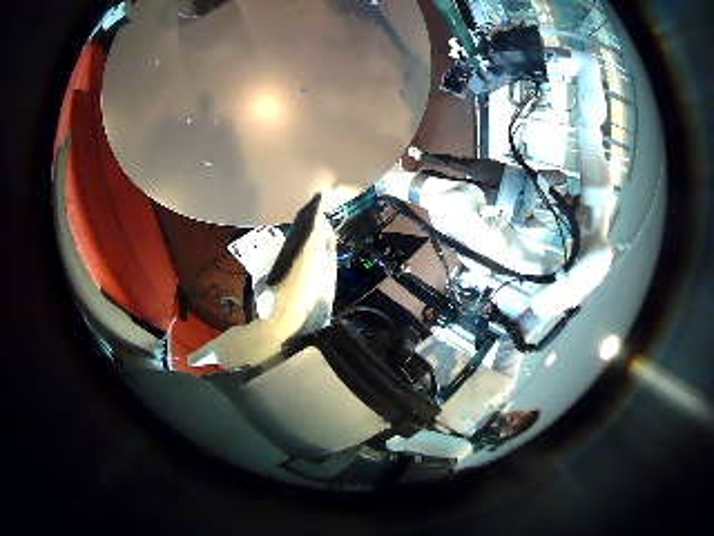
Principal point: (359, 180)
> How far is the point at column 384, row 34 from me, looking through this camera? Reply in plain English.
The point at column 384, row 34 lies at roughly 36.1 centimetres from the camera.
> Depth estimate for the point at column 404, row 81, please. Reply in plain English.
Along the camera's viewing axis, the point at column 404, row 81 is 43.7 centimetres out.
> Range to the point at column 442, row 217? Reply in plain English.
From the lens, the point at column 442, row 217 is about 32.6 centimetres away.
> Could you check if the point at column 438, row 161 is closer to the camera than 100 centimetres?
no
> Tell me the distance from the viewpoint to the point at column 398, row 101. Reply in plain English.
Measured from the camera, the point at column 398, row 101 is 44.1 centimetres away.
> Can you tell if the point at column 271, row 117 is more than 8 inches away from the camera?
yes
